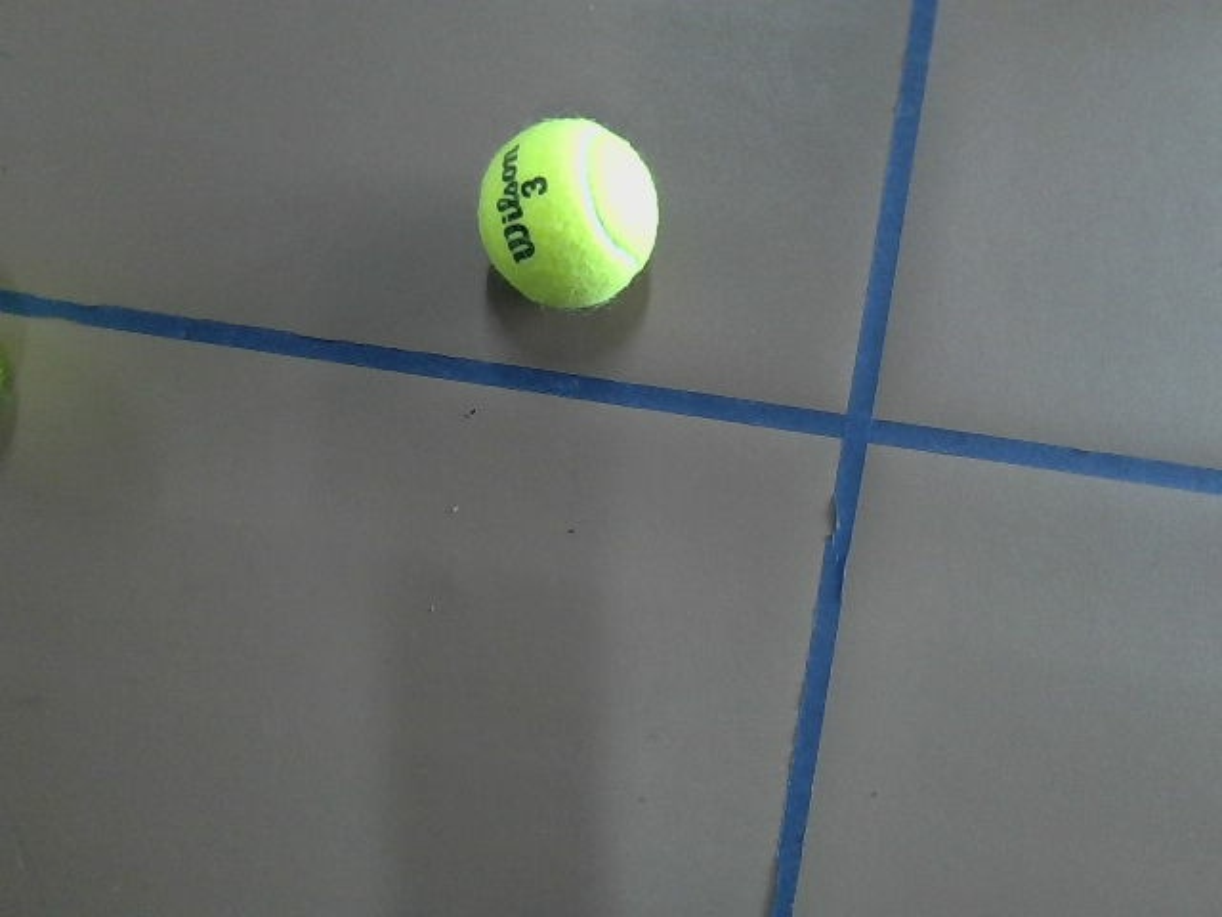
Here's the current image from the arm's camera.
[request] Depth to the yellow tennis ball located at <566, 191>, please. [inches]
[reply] 11.9 inches
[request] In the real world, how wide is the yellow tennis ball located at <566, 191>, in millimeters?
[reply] 64 millimeters
